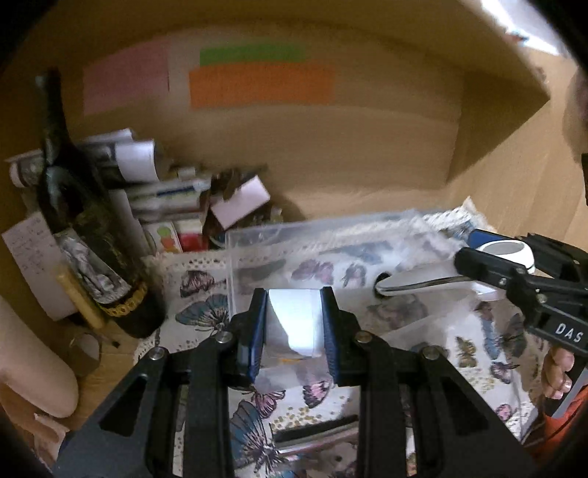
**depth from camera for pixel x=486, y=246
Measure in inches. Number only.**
5.3

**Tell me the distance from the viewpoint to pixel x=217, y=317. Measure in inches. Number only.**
9.0

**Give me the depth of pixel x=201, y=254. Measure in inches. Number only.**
10.1

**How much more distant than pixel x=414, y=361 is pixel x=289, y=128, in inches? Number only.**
9.5

